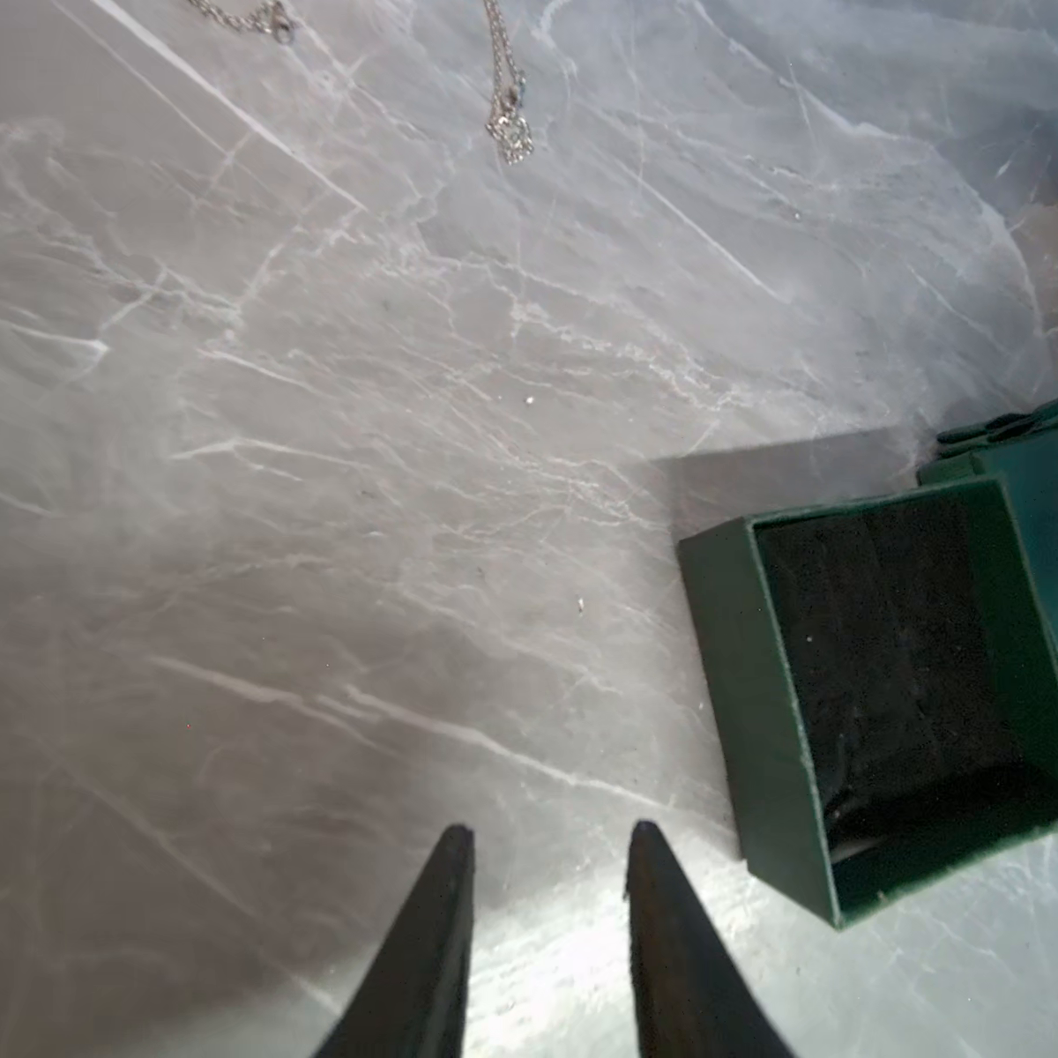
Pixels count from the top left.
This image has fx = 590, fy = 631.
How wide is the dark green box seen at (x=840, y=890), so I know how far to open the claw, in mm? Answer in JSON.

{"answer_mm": 86}

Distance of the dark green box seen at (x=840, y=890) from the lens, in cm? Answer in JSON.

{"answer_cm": 12.9}

